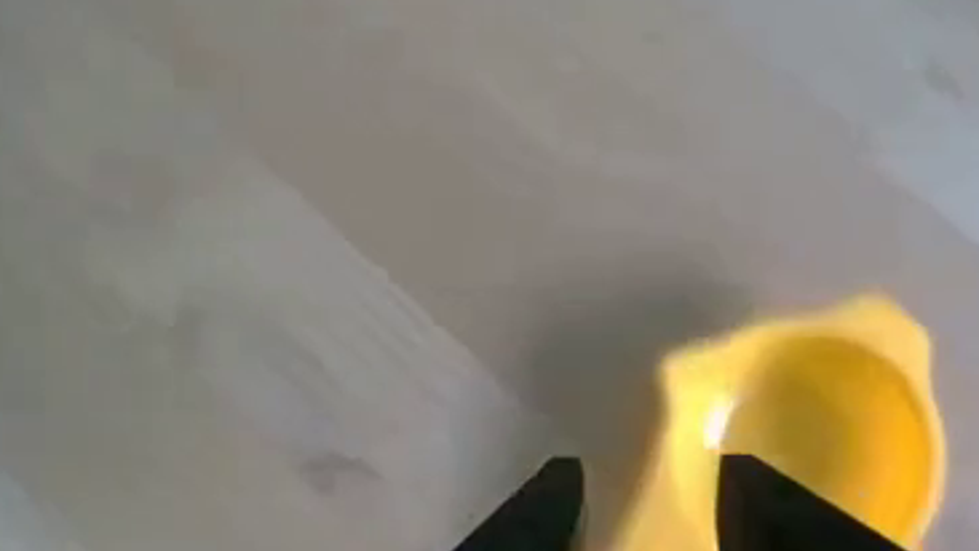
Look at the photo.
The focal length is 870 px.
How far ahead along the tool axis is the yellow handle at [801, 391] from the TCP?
2.8 in.
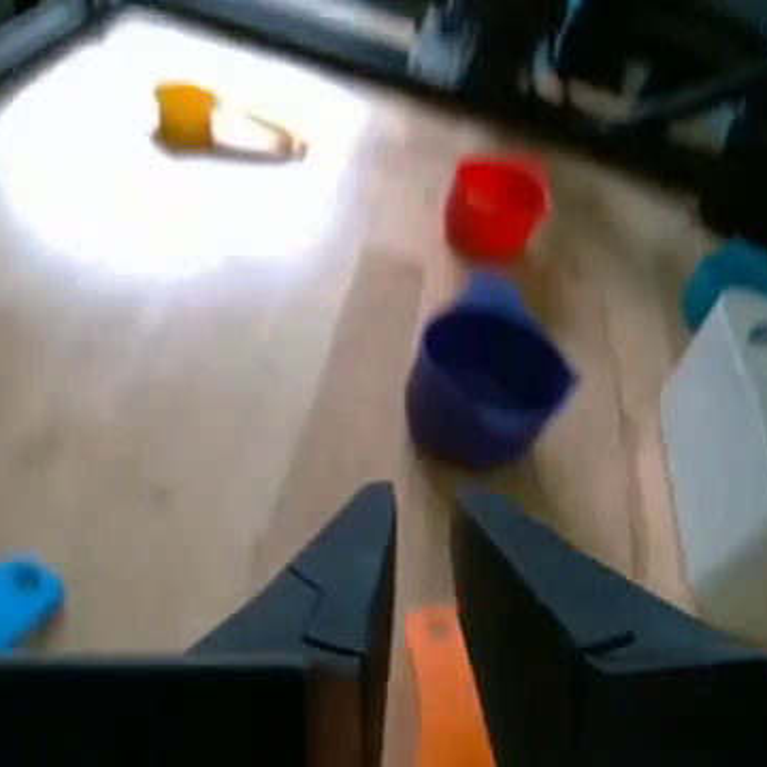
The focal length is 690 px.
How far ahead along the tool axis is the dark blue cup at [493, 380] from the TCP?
11.1 in.
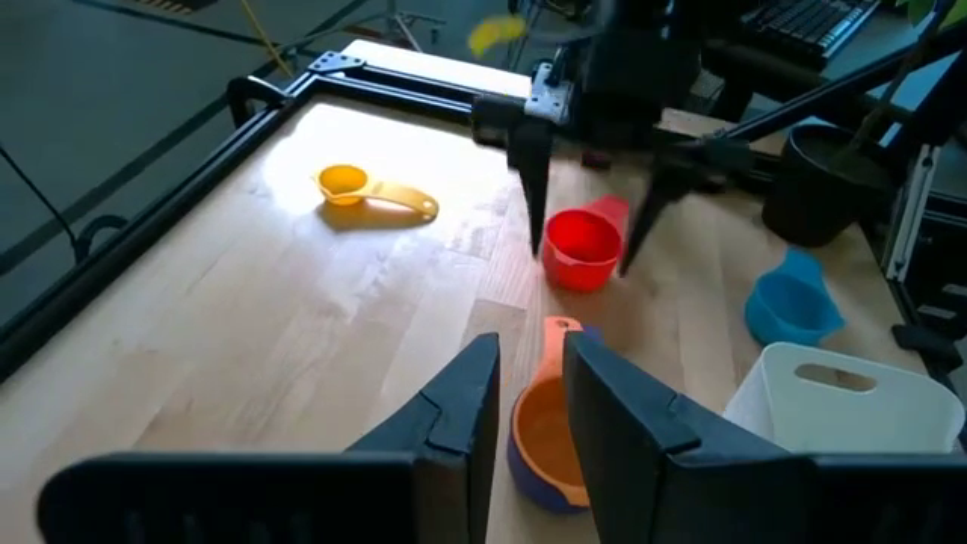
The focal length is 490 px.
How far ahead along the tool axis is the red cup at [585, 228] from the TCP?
14.5 in.
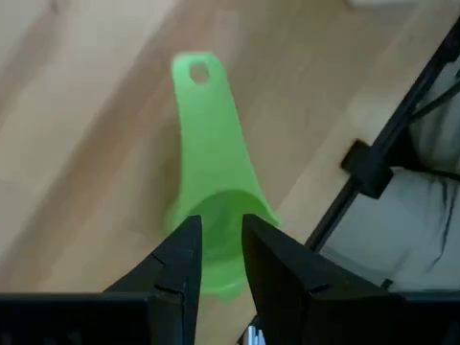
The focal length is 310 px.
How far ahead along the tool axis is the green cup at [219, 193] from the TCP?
2.5 in.
